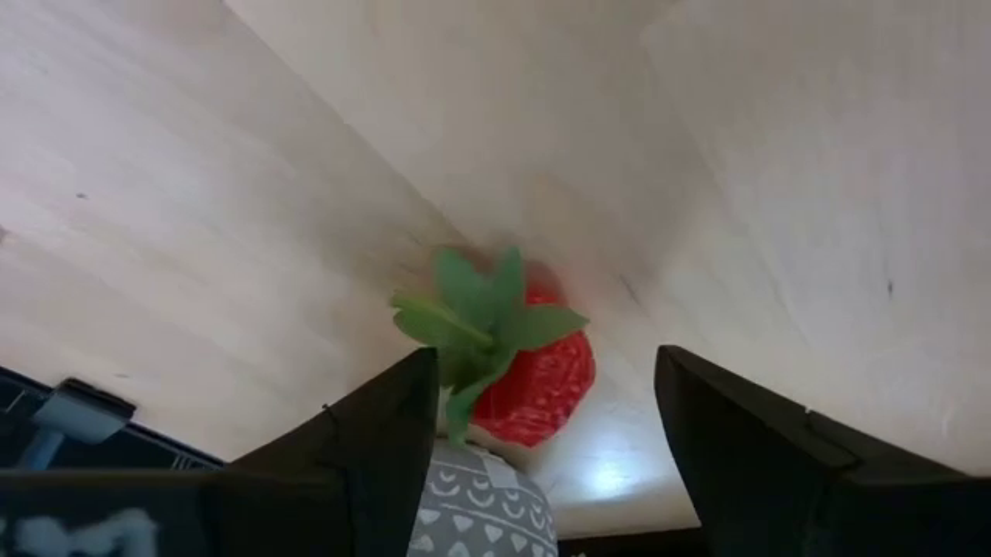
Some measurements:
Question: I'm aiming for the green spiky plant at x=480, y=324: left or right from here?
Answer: Left.

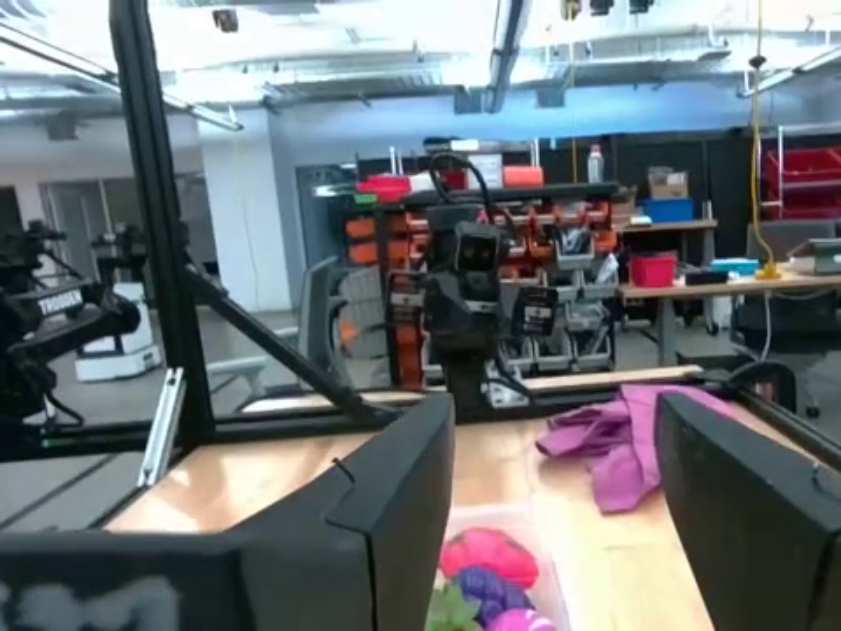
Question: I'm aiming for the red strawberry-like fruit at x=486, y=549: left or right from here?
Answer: Left.

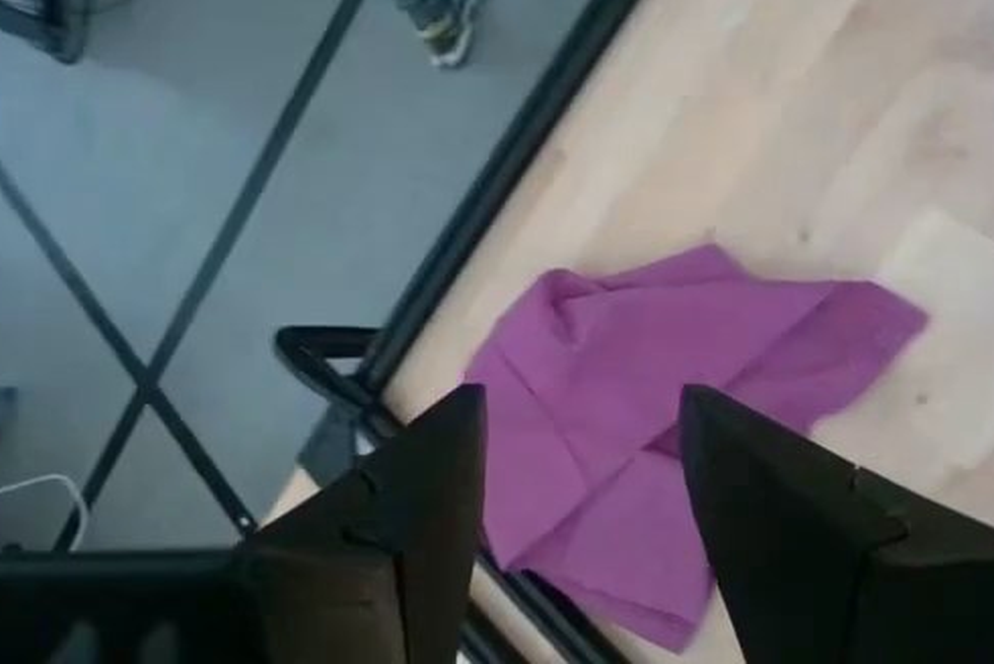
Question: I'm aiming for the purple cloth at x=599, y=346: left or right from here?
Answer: Right.

